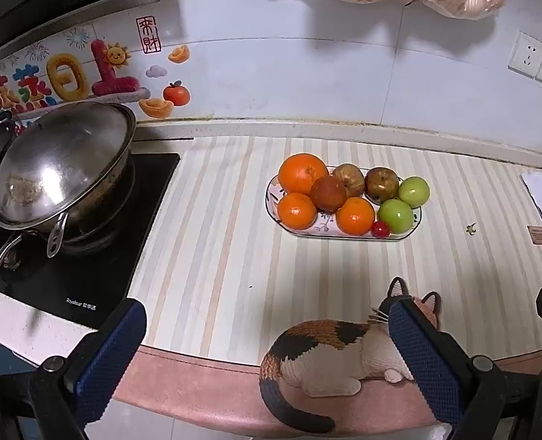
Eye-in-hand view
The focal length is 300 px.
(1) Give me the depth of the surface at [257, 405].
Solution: around 13.1 inches
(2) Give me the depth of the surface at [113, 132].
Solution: around 17.1 inches
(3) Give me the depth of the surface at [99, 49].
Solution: around 18.5 inches
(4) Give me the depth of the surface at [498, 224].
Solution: around 18.8 inches
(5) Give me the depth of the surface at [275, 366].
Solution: around 14.3 inches
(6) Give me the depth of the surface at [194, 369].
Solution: around 14.3 inches
